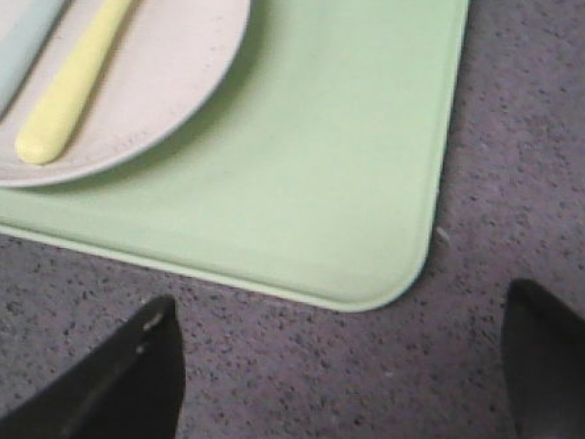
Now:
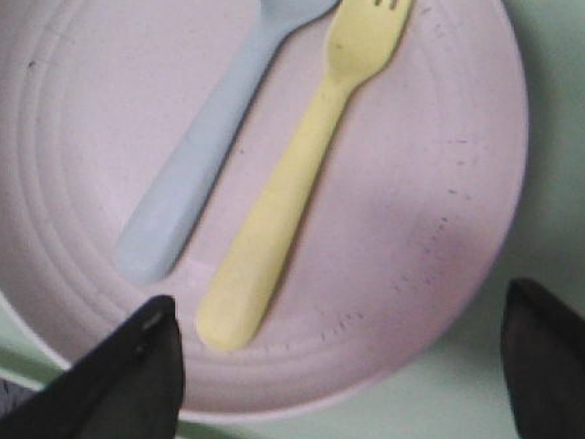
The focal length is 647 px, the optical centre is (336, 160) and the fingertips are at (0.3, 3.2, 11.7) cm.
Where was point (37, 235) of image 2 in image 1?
out of view
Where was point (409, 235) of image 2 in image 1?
[182, 79]
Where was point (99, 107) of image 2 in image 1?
out of view
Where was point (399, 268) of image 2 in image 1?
[174, 100]
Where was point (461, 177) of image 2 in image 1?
[219, 38]
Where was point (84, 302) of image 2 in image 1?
out of view
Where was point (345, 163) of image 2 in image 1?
[136, 41]
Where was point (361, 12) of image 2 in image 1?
out of view
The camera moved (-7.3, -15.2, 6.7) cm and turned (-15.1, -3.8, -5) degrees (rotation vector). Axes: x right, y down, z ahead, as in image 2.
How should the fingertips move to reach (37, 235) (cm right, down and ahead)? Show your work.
Match in image 1: out of view, so can't triangulate
Estimated depth ≈ 23.3 cm
Right of the camera ≈ -10.6 cm
Down from the camera ≈ 2.7 cm
From the fingertips = (right, down, depth) - fingertips = (-10.6, 2.7, 23.3) - (0.3, 3.2, 11.7) = (-10.9, -0.5, 11.6) cm
If I closed now, would that point be between the fingertips? no
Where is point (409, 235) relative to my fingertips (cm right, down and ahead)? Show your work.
Match in image 1: (182, 79)
Lens distortion: small
With the camera's turn undone = (182, 79) rotated by (15.1, 3.8, 5) degrees = (233, -114)
Disparity in y = -114 - 235 = -349 px
Pixels from centre = -114 - 160 = -274 px
Depth = (focal length * move down - pixels from centre * move ahead) / disparity = (647 * (-15.2) - (-274) * 6.7) / (-349) = (-9834.4 - (-1835.8)) / (-349) = -7998.6 / (-349) = 22.9 cm
Right of the camera = (x - centre x) * depth / focal length = (409 - 336) * 22.9 / 647 = 2.6 cm
Down from the camera = (y - centre y) * depth / focal length = (235 - 160) * 22.9 / 647 = 2.7 cm
From the fingertips = (right, down, depth) - fingertips = (2.6, 2.7, 22.9) - (0.3, 3.2, 11.7) = (2.3, -0.5, 11.2) cm
If I closed now, would that point be between the fingertips? no
